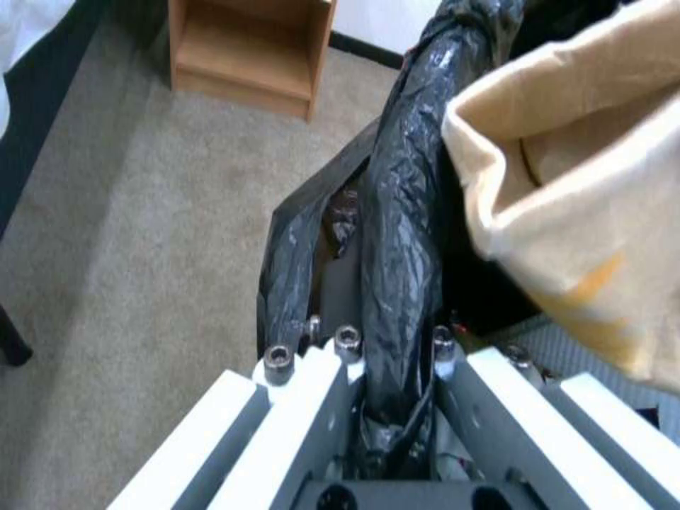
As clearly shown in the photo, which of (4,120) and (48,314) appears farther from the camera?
(48,314)

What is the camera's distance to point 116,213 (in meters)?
0.705

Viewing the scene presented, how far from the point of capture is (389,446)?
3.37 inches

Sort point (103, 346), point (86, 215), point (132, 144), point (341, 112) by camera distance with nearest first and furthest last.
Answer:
point (103, 346) → point (86, 215) → point (132, 144) → point (341, 112)

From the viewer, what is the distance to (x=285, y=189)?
2.877 feet

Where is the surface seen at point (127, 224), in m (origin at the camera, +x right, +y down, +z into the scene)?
(-0.434, -0.043, 0.702)

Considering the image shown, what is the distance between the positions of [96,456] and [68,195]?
40.3cm

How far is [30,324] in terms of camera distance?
1.846ft

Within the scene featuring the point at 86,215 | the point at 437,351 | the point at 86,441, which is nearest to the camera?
the point at 437,351

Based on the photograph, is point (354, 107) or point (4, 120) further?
point (354, 107)

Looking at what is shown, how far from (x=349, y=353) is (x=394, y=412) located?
0.016 meters

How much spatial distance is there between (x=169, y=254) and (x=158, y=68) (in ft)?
1.564

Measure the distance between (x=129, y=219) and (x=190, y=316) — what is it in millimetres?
211

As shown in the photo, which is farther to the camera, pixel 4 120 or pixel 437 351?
pixel 4 120

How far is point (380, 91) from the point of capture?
125.9cm

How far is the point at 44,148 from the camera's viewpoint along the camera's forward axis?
27.90 inches

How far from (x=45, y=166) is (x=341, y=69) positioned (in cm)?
89.3

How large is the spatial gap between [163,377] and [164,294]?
0.414 feet

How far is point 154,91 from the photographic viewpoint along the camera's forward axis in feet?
2.946

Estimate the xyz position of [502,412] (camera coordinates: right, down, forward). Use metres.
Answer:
(0.033, 0.025, 0.070)

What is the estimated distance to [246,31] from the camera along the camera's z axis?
1.048m

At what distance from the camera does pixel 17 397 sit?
515 mm

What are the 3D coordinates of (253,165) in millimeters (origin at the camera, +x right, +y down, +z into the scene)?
(-222, -171, 896)
